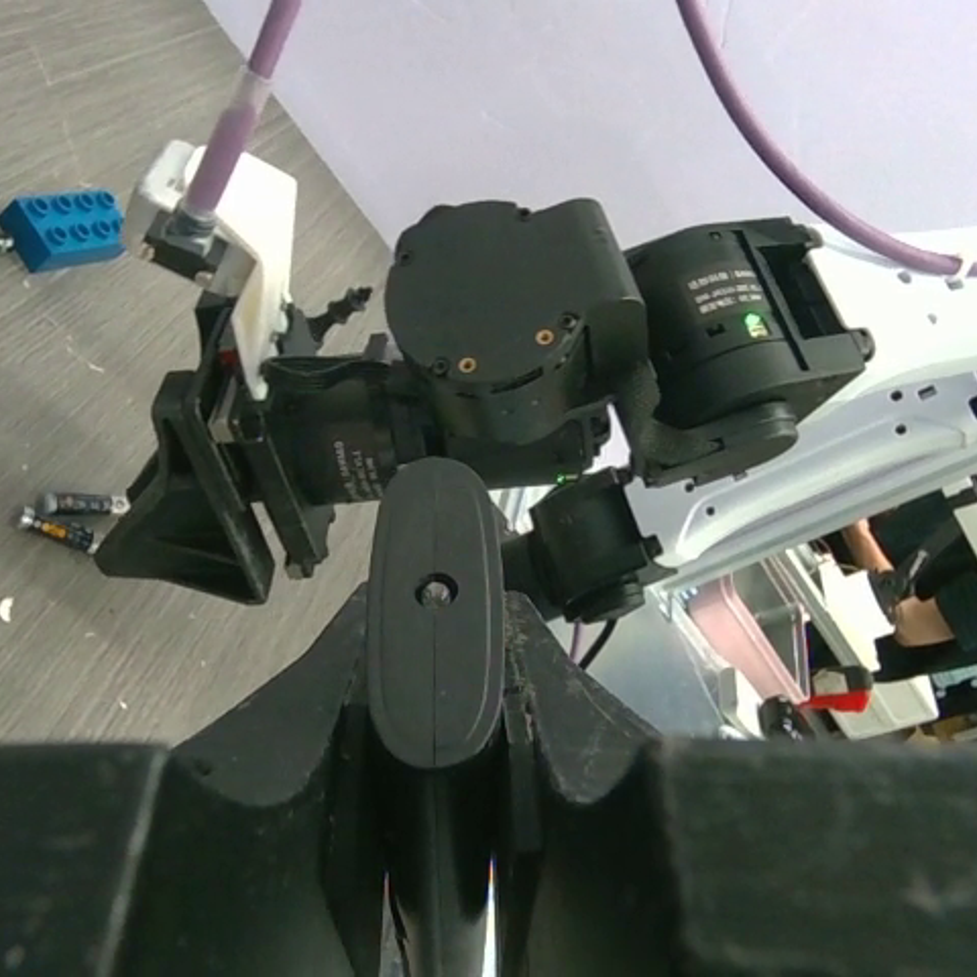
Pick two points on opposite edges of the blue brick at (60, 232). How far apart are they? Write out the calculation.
Actual size ≈ 3.7 cm
Edges: (57, 195), (64, 267)
Apparent size = √((64 - 57)² + (267 - 195)²) = 72 px
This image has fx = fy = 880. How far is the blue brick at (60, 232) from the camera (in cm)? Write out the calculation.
Distance from the camera = focal length × actual size / apparent size = 880 × 3.7 / 72 = 45.2 cm
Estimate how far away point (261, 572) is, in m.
0.344
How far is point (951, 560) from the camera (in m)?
1.471
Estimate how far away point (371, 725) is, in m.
0.087
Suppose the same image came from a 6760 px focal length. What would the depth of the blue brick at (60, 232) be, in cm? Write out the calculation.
Distance from the camera = focal length × actual size / apparent size = 6760 × 3.7 / 72 = 347.4 cm
